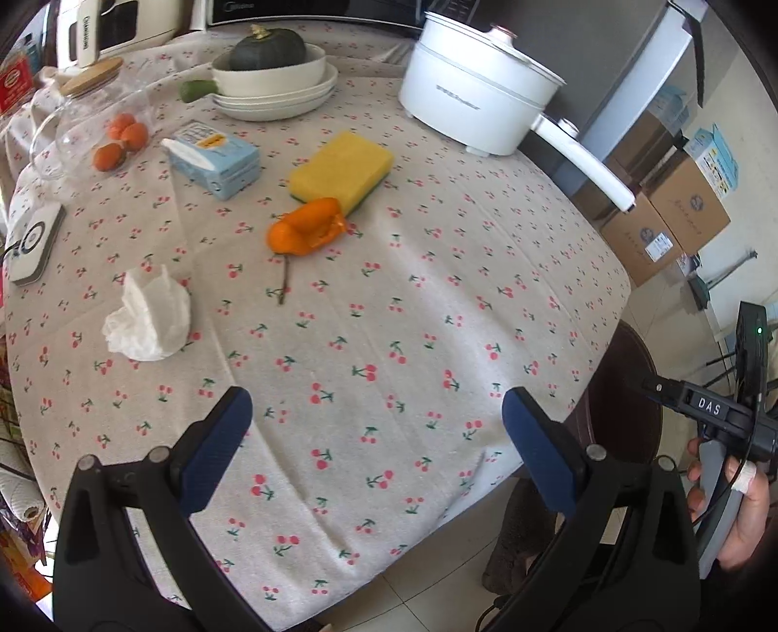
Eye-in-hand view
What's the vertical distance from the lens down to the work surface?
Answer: 19.6 cm
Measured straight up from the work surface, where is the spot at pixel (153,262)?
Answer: 0.0 cm
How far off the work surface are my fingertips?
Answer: 6.9 cm
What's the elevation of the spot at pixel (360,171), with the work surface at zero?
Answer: 3.3 cm
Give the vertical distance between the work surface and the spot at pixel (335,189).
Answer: 2.8 cm
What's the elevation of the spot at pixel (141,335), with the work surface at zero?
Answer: 3.1 cm
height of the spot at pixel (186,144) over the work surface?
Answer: 3.7 cm
